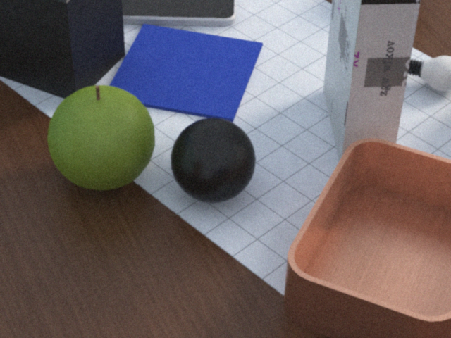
Operator: Grasp planning: width of the ball located at (213, 160)? In millimetres, please.
Robot: Width-wise, the ball located at (213, 160) comes in at 55 mm.
Operator: How far is the bulb from where the picture was taken? In millimetres, please.
Robot: The camera's distance to the bulb comes out to 765 mm.
Operator: How much distance separates the camera from the tile located at (188, 71)? In millimetres, please.
Robot: The scene depth at the tile located at (188, 71) is 789 mm.
